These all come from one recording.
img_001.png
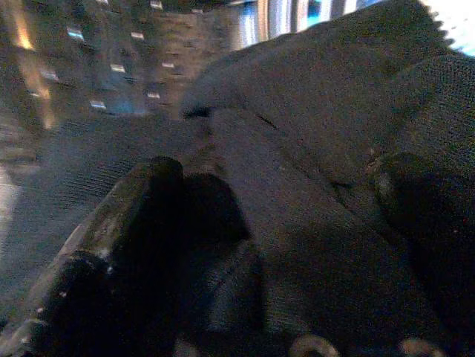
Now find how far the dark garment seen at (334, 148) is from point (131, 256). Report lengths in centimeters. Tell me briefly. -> Straight line: 7.1cm.
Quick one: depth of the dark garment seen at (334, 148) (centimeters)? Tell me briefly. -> Roughly 10.0cm.
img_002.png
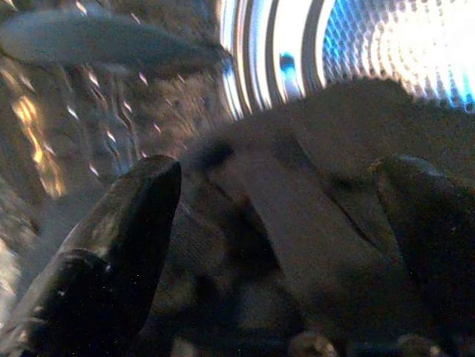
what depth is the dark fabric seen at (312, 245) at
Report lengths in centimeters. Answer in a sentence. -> The dark fabric seen at (312, 245) sits about 9.8cm away.
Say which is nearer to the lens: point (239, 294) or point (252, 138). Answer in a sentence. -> It's point (239, 294).
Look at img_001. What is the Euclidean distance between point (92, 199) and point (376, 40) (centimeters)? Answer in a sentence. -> I get 12.1cm.
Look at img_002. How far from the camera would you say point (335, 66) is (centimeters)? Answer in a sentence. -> I'd estimate 42.3cm.
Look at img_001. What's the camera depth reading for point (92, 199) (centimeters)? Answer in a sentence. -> It's 9.2cm away.
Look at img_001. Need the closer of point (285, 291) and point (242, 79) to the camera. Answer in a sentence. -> That would be point (285, 291).
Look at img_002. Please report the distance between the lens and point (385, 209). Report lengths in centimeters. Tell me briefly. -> Maybe 9.1cm.
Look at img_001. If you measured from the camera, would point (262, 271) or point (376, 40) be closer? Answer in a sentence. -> Point (262, 271) is closer to the camera.
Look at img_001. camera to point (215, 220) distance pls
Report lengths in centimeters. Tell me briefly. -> Close to 9.3cm.
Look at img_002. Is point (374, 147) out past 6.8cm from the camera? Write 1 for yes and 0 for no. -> 1
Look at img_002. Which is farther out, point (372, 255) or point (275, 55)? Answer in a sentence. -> Point (275, 55), it's more distant.
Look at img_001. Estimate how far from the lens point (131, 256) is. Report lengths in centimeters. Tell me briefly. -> 6.2cm, roughly.
